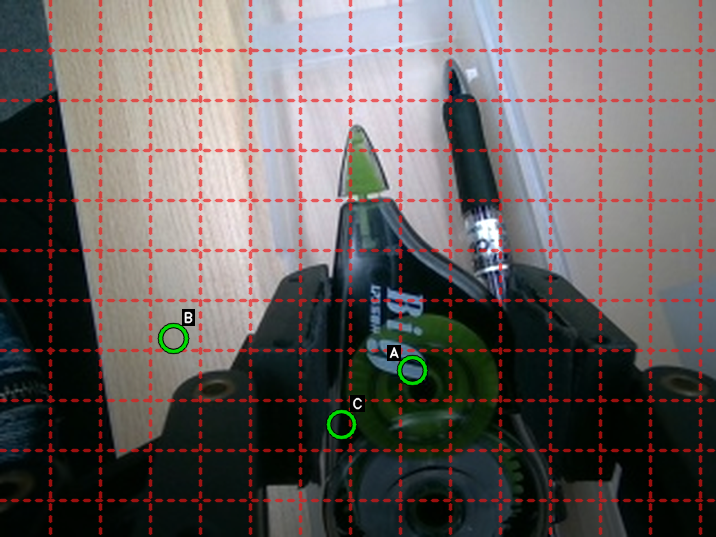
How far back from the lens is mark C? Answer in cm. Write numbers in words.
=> nine centimetres
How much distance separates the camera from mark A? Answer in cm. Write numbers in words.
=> nine centimetres
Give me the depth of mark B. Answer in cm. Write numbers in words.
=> fifteen centimetres
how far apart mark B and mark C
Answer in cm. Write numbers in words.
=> eight centimetres
